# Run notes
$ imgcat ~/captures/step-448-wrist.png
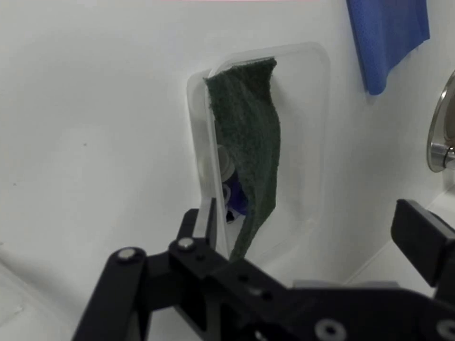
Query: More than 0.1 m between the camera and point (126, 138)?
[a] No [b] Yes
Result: b
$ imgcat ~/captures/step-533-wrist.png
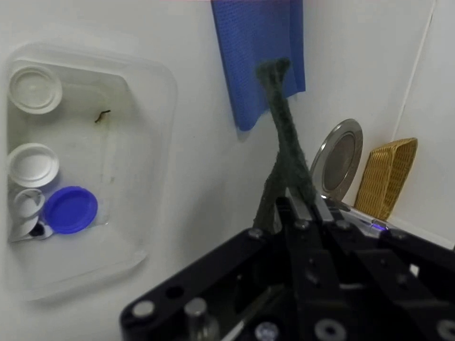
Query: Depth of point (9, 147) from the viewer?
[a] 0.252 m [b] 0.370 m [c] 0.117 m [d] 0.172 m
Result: a
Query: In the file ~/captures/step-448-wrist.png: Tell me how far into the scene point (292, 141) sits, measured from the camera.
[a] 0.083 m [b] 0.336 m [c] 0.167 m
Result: b
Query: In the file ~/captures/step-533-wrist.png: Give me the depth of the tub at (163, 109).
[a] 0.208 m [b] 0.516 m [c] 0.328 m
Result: c
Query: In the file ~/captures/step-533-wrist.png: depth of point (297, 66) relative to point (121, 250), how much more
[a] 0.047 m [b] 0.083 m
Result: b
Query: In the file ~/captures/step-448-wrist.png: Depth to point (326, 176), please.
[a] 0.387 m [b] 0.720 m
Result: a
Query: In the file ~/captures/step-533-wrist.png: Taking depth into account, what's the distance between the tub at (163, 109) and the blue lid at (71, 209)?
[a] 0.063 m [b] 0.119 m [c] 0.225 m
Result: b
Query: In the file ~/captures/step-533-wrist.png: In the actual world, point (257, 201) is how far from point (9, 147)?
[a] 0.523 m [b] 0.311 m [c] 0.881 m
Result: b
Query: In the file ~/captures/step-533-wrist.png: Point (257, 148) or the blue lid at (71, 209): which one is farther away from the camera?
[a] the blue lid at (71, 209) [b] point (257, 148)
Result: b
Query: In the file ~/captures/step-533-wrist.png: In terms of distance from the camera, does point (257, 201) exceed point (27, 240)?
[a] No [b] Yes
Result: b
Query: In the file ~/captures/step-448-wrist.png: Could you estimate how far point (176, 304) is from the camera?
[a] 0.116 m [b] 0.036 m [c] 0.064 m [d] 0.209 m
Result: a
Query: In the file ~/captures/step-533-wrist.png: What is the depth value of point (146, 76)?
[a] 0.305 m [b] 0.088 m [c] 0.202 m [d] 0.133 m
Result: a
